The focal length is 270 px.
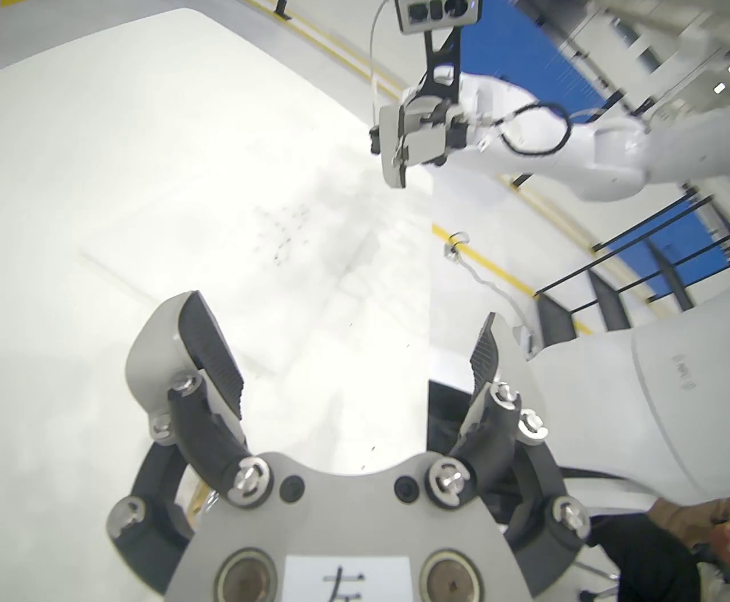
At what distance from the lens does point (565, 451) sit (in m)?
0.330

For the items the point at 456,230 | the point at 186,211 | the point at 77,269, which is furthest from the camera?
the point at 456,230

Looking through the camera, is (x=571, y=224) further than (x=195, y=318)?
Yes

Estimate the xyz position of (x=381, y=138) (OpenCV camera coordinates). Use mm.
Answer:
(22, -134, 220)

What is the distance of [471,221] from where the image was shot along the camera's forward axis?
2.230 metres

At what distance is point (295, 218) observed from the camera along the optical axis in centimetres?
34.8

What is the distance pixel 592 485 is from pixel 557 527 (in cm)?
41.2

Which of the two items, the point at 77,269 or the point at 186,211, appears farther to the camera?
the point at 186,211

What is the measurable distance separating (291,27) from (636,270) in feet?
14.567

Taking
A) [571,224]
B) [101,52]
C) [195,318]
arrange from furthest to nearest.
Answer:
[571,224], [101,52], [195,318]

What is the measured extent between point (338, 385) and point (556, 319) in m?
2.188

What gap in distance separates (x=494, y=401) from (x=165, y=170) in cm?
35.9

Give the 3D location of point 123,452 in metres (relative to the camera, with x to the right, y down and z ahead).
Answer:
(-0.157, 0.102, 0.173)

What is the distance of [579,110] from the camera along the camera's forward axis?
7.313ft

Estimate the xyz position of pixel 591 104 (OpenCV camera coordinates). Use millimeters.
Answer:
(2056, -1716, 2172)

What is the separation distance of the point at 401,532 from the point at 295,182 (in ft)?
1.311

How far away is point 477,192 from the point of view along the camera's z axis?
2.593 m

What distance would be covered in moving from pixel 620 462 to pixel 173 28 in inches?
33.94

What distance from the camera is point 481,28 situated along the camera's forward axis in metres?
2.016

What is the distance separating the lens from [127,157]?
10.44 inches

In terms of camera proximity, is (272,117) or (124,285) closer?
(124,285)

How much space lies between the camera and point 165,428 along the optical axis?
0.079 meters

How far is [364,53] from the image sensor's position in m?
2.335
